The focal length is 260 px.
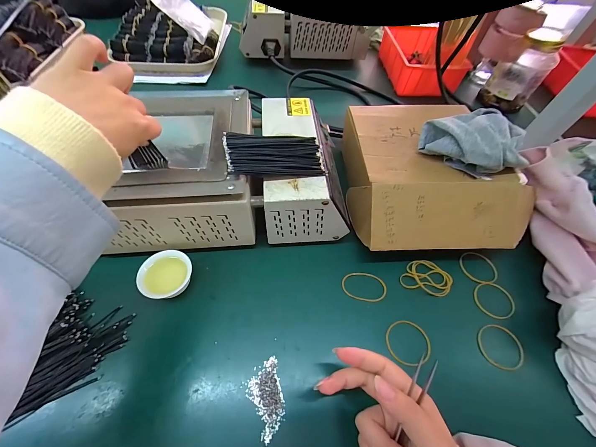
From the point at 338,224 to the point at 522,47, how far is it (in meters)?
0.513

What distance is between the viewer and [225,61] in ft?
2.017

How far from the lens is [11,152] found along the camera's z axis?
13.1 centimetres

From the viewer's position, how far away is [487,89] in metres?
0.522

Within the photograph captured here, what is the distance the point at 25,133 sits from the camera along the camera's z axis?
13.9cm

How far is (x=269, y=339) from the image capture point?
0.895ft

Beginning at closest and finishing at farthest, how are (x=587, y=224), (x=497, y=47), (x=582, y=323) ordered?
(x=582, y=323)
(x=587, y=224)
(x=497, y=47)

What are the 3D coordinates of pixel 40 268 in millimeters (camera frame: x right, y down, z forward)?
(-140, 25, 142)

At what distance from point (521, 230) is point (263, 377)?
1.113ft

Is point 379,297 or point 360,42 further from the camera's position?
point 360,42

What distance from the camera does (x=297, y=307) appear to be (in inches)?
11.47

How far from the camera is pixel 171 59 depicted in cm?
53.5

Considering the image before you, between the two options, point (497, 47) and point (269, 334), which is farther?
point (497, 47)

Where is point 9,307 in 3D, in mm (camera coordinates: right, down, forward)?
(-144, 42, 129)

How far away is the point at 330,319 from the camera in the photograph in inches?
11.37

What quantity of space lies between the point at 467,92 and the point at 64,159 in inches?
28.87

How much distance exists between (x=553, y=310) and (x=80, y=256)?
1.447 feet

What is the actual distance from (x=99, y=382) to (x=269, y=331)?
163mm

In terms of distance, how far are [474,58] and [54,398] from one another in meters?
0.872

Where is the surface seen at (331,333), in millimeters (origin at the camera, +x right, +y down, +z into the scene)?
(37, 120, 284)

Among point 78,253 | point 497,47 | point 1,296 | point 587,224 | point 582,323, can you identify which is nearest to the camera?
point 1,296

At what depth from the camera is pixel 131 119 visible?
0.191 meters
